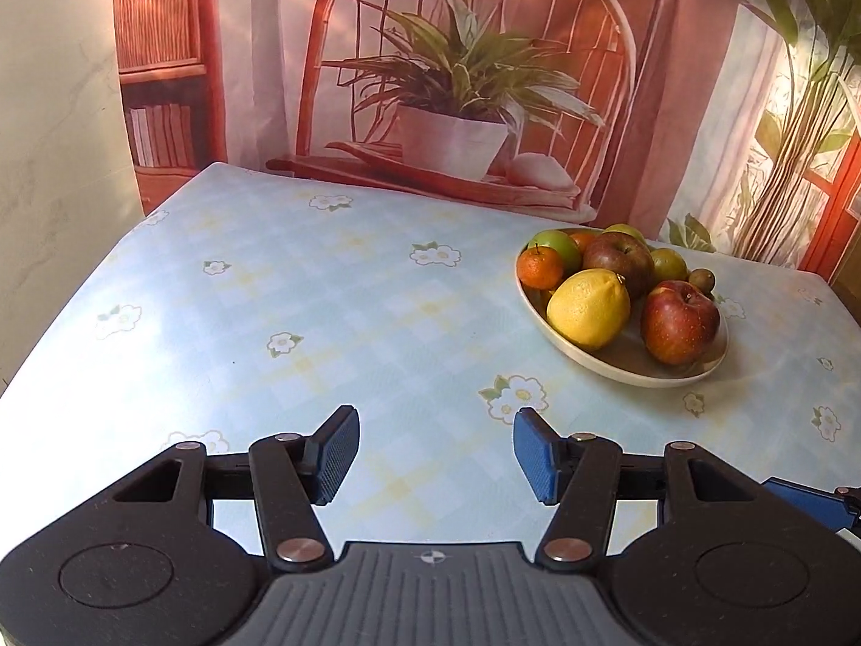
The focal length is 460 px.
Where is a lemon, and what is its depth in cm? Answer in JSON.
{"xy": [589, 307], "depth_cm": 28.6}
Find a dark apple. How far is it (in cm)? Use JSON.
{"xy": [617, 252], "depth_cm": 33.0}
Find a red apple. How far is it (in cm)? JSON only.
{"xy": [680, 321], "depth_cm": 28.6}
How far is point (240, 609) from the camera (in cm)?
4.5
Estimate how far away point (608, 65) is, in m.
0.458
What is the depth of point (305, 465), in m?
0.095
